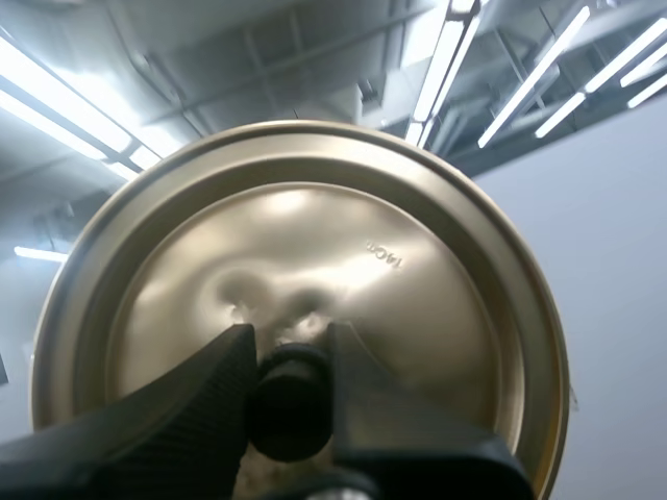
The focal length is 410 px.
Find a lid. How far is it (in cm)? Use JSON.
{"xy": [286, 228], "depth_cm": 14.4}
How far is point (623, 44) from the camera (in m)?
3.869
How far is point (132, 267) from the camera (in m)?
0.144
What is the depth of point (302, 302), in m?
0.142
